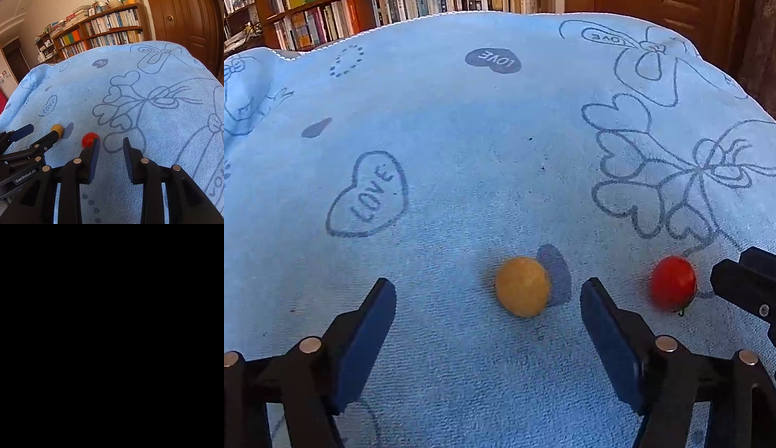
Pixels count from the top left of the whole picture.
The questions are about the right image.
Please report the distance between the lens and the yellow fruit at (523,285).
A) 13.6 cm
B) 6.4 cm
A) 13.6 cm
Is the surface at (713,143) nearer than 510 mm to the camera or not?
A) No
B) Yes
B) Yes
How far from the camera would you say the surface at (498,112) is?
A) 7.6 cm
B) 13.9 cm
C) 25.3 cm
C) 25.3 cm
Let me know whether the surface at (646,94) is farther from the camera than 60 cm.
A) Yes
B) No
B) No
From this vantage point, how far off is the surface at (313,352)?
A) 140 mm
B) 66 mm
B) 66 mm
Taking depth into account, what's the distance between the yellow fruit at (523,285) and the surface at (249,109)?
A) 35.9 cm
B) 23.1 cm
A) 35.9 cm
